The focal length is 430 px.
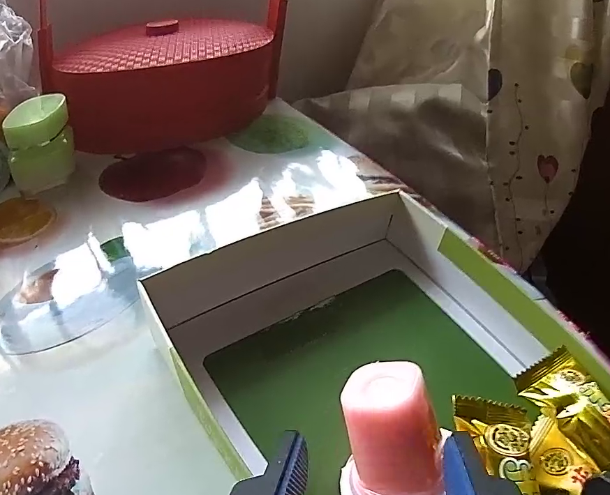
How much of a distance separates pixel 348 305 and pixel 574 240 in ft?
2.366

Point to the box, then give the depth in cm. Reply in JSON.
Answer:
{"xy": [263, 280], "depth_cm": 21.0}

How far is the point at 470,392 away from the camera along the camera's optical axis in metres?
0.177

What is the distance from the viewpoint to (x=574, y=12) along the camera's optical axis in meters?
0.429

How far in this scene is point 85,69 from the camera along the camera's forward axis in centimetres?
29.0

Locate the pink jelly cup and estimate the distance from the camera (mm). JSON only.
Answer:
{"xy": [389, 425], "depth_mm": 116}

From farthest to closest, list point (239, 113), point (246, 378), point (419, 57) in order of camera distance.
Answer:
point (419, 57)
point (239, 113)
point (246, 378)

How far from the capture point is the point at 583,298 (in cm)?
78.4

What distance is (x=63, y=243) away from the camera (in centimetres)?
24.0

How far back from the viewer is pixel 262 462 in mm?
146

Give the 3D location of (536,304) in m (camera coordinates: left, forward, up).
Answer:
(-0.107, 0.177, -0.023)

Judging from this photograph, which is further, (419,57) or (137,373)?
(419,57)

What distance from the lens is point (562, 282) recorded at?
0.773 m

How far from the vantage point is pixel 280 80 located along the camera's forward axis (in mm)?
605

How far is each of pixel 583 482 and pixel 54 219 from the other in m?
0.330

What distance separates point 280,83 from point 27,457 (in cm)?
57.7

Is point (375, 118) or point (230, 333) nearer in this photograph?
point (230, 333)

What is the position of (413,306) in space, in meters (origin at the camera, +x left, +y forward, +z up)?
(-0.056, 0.215, -0.030)

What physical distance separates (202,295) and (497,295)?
141mm
